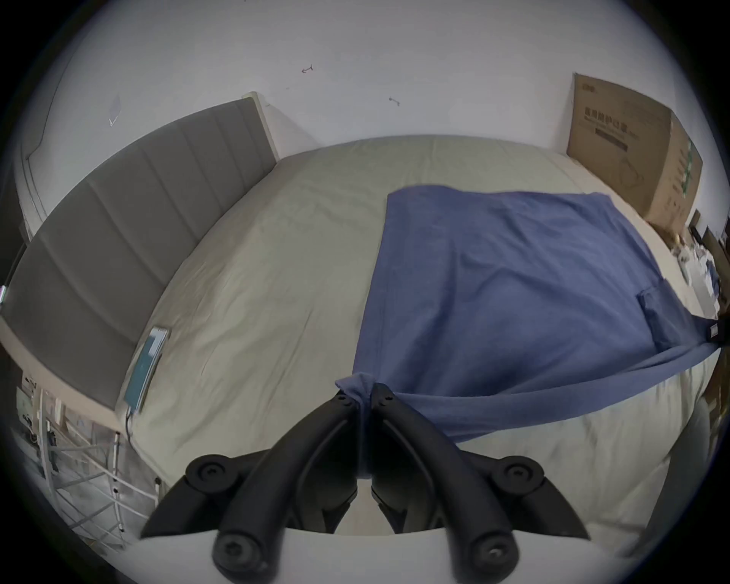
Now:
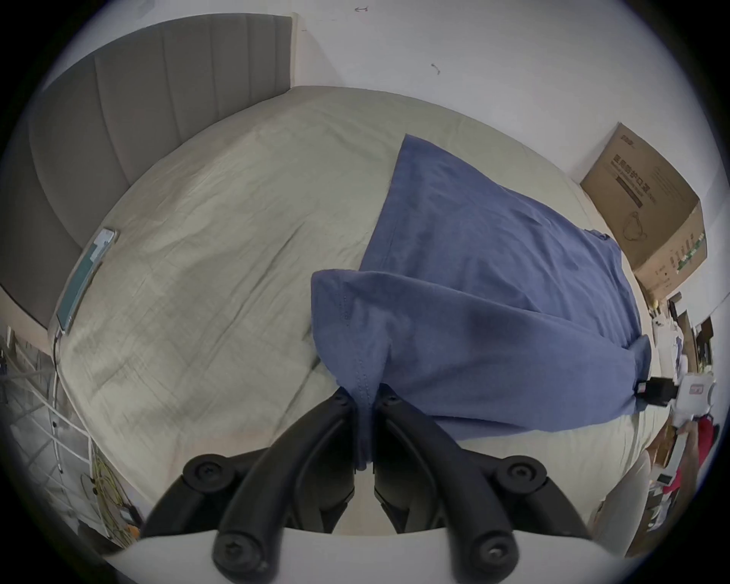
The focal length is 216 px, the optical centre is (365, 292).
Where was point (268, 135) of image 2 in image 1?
[270, 225]
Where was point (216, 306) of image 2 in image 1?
[266, 377]
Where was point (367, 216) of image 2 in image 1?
[361, 282]
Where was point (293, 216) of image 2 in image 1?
[307, 298]
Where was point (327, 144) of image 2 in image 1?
[319, 222]
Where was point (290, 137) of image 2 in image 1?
[288, 223]
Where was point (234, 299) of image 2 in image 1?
[277, 370]
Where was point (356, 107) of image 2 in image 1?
[336, 171]
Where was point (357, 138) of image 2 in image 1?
[342, 207]
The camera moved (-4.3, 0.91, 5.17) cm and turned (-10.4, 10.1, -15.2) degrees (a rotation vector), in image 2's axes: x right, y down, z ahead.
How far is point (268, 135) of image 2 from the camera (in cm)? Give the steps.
Match in image 1: (270, 225)
Lens distortion: too large to triangulate
Estimated depth ≈ 29.5 cm
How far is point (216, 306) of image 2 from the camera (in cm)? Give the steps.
Match in image 1: (266, 377)
Lens distortion: too large to triangulate
Estimated depth ≈ 14.3 cm
